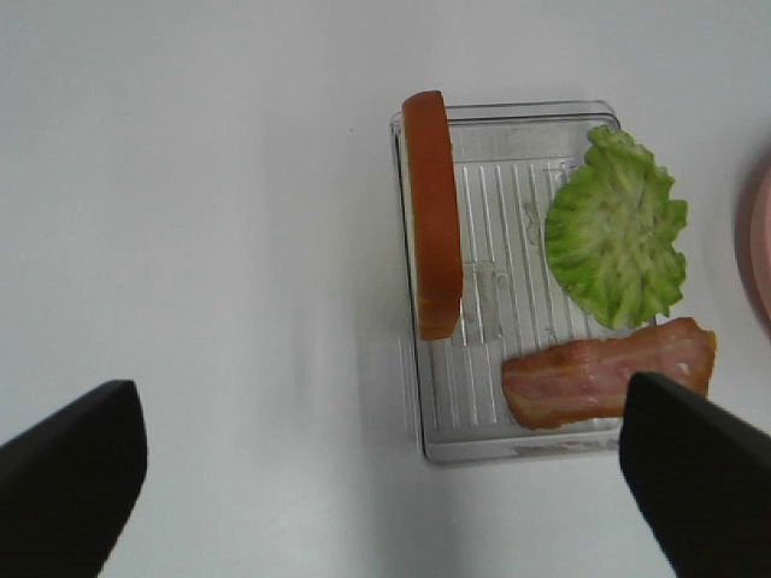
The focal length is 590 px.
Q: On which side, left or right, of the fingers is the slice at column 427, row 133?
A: right
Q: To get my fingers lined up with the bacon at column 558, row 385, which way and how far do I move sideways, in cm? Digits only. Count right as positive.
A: 10.7
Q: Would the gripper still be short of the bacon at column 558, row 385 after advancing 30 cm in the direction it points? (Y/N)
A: N
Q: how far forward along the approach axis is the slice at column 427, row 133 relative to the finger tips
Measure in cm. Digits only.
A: 15.2
